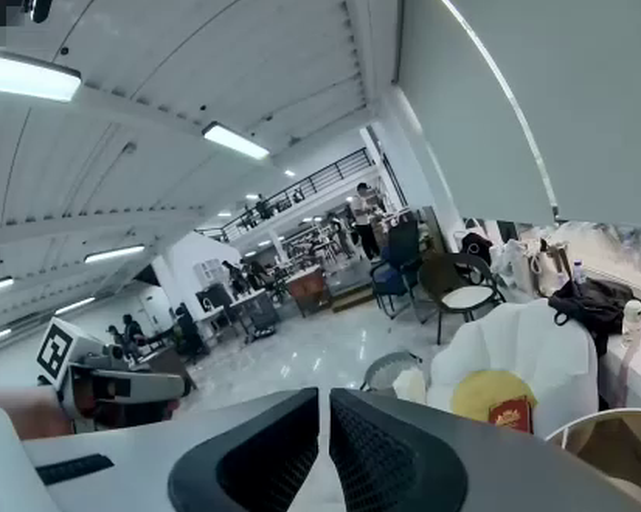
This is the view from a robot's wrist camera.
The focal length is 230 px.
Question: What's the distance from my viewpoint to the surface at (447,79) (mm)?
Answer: Estimated at 1387 mm.

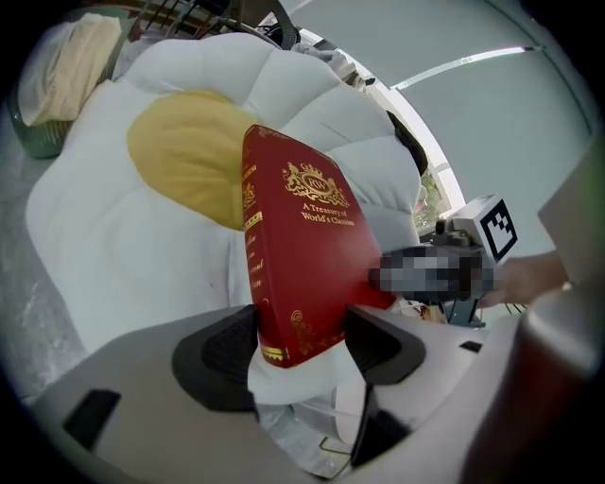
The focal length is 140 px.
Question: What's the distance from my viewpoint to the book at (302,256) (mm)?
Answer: Estimated at 101 mm.

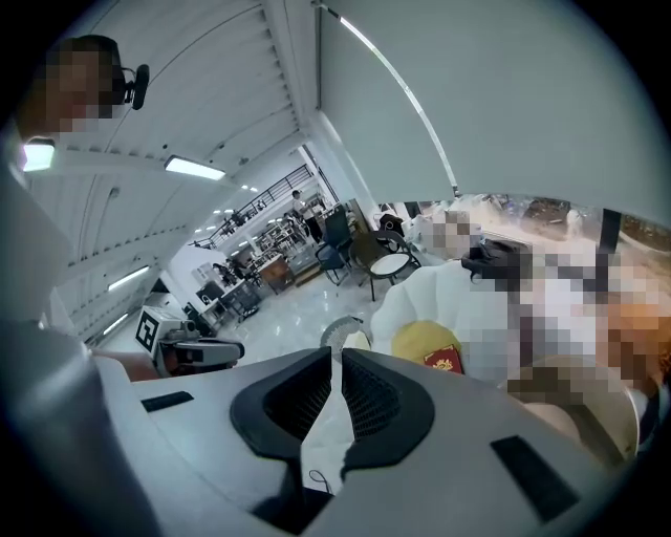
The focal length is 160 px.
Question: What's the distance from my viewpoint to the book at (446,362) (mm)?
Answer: Estimated at 595 mm.

